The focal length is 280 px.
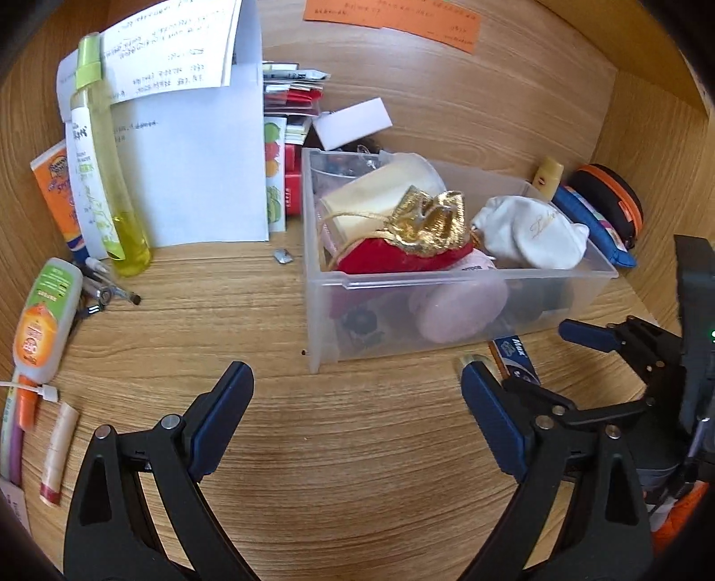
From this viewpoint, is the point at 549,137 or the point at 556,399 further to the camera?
the point at 549,137

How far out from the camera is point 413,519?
0.323 ft

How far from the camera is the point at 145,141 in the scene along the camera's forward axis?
143mm

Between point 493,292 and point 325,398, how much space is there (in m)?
0.11

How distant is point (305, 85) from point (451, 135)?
221mm

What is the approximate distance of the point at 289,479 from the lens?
108 mm

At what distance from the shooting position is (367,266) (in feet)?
0.36

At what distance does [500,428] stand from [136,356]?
0.666 ft

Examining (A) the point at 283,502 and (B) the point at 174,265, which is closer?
(A) the point at 283,502

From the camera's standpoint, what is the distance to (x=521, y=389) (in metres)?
0.13

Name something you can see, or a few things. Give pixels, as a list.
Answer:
- yellow spray bottle (107, 178)

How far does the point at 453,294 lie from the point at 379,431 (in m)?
0.08

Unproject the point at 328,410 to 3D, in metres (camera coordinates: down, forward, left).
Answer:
(0.065, 0.138, 0.016)

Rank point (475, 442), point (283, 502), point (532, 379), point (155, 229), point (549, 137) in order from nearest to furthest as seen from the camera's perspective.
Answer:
point (283, 502), point (475, 442), point (532, 379), point (155, 229), point (549, 137)

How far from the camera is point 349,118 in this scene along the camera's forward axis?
0.709 ft

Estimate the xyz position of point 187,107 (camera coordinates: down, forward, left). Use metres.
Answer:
(-0.130, 0.136, 0.121)

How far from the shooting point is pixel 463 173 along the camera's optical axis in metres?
0.24

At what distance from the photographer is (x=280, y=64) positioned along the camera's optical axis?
18.1 centimetres
